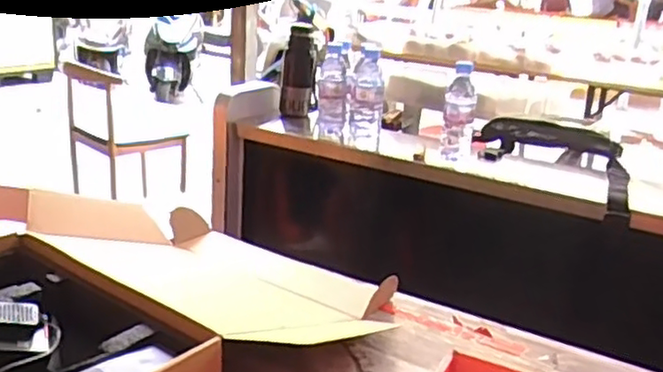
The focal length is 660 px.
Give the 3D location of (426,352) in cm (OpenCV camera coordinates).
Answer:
(11.1, 19.4, 76.9)

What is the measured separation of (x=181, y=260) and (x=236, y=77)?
2.00m

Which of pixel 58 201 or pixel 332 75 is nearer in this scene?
pixel 58 201

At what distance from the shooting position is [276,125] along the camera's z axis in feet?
4.85

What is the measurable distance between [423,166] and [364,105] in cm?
20.0

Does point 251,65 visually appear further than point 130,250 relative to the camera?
Yes

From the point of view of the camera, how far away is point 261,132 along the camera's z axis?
147.0 cm

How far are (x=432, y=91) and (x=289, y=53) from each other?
357 millimetres

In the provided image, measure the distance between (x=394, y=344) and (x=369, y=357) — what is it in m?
0.04

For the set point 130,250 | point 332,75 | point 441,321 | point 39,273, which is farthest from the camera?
point 332,75

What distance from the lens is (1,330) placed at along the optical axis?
25.42 inches

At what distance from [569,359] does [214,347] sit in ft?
1.39

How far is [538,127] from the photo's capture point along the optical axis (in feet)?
4.46

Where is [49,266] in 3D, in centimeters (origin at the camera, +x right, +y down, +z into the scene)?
(-32.7, 9.3, 76.6)

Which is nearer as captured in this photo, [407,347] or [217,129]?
[407,347]

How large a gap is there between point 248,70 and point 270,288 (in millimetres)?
1946

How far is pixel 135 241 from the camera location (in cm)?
96.6

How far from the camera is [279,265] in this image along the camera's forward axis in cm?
97.3

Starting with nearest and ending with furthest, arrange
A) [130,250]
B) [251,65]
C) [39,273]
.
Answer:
1. [39,273]
2. [130,250]
3. [251,65]

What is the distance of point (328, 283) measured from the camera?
36.55 inches

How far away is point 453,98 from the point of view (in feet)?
4.01

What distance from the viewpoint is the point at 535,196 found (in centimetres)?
109.6

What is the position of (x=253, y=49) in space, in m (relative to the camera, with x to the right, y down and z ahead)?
(-0.321, -0.560, 2.700)
